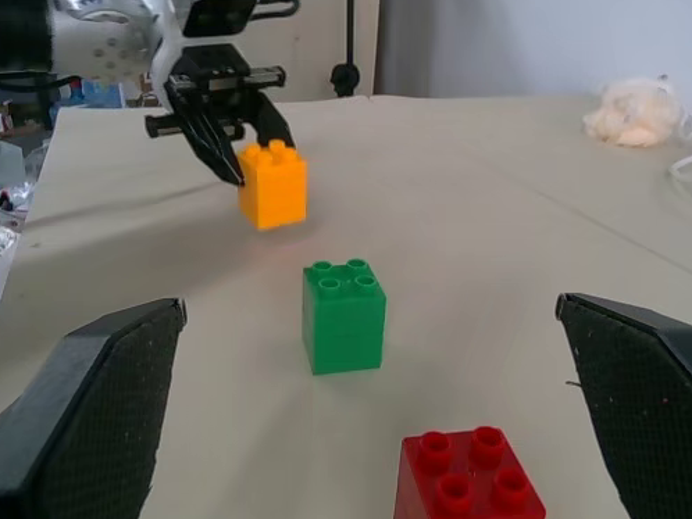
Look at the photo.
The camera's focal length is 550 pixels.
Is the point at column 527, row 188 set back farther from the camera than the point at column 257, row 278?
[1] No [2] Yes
2
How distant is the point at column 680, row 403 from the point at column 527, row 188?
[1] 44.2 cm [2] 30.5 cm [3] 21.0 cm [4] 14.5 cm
1
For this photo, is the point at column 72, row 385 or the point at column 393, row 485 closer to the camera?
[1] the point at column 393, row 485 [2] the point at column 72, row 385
2
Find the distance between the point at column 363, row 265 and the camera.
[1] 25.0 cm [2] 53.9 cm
1
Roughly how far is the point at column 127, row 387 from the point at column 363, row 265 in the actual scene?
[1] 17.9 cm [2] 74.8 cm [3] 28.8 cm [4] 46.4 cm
1
